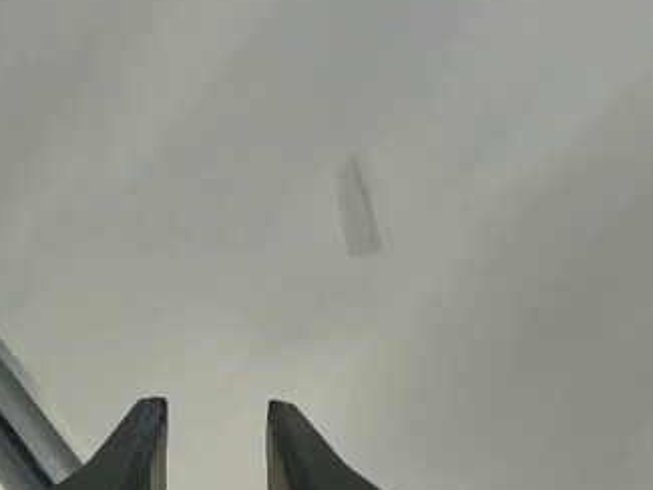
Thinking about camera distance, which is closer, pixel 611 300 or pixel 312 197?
pixel 611 300

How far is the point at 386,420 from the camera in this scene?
27.6 cm

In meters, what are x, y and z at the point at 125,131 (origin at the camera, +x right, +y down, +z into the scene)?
(-0.085, -0.048, 0.328)

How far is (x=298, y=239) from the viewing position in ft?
0.970

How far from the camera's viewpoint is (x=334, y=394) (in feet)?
0.928

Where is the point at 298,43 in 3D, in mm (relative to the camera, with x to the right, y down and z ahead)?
(-11, -76, 307)

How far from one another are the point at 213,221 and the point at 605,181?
0.457 feet

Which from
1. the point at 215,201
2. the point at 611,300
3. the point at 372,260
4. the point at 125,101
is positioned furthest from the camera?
the point at 125,101

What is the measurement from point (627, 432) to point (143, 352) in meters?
0.178

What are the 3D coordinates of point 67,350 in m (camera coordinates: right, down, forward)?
(-0.111, 0.045, 0.324)

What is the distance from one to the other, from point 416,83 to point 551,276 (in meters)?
0.082

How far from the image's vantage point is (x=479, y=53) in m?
0.284

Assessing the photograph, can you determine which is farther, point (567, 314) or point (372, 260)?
point (372, 260)

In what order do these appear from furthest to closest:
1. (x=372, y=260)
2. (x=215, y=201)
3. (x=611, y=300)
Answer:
(x=215, y=201) → (x=372, y=260) → (x=611, y=300)

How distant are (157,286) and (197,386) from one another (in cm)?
4.4

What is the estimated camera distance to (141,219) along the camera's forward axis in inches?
12.59

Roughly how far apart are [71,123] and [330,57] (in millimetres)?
119

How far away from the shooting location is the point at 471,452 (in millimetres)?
265

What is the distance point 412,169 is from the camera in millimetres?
286

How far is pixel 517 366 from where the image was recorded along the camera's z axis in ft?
0.868

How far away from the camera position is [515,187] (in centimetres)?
27.3

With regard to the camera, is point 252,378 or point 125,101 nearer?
point 252,378

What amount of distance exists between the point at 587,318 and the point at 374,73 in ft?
0.371
